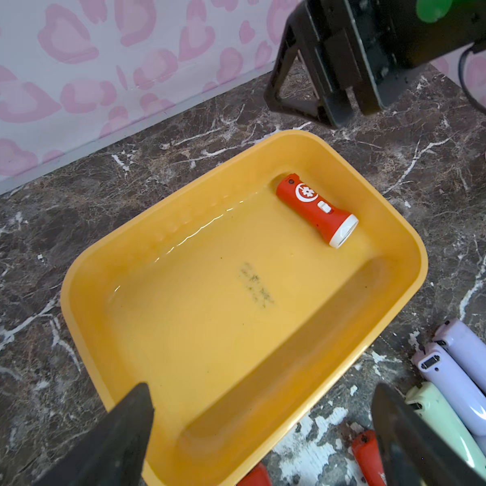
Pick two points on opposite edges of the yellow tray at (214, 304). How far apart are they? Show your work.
Real size: about 25.1 cm
Opposite edges: (139, 214), (320, 396)
Size in the image = sqrt((320 - 139)^2 + (396 - 214)^2) = 257 px
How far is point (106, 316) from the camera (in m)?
0.315
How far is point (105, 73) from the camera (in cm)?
38.9
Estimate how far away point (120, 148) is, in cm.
42.6
